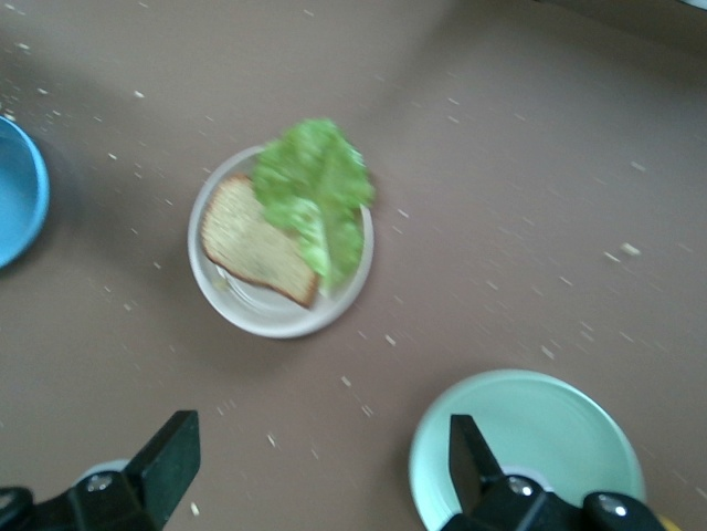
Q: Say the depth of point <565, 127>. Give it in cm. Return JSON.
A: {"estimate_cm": 41.4}
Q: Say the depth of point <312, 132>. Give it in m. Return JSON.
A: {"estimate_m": 0.415}
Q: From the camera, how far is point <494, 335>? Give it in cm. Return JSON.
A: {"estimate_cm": 42.1}
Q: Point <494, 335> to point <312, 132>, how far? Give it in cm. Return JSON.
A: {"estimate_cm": 26.7}
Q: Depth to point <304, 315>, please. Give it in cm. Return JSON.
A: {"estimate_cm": 44.5}
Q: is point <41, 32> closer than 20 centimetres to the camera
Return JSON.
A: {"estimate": false}
